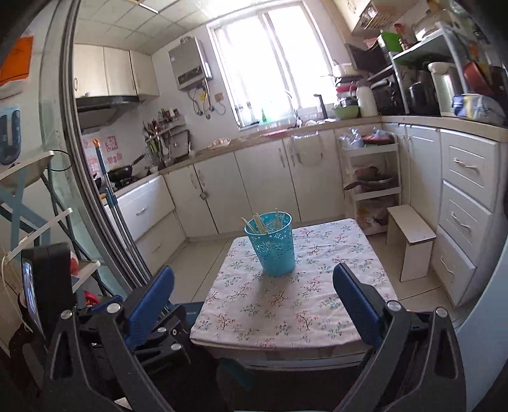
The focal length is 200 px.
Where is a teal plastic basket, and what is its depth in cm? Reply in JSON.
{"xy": [274, 248], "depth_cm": 50.0}
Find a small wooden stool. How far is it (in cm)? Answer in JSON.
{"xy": [403, 216], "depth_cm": 83.6}
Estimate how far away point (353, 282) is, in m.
0.09
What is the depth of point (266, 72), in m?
1.56
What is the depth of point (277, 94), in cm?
163.7
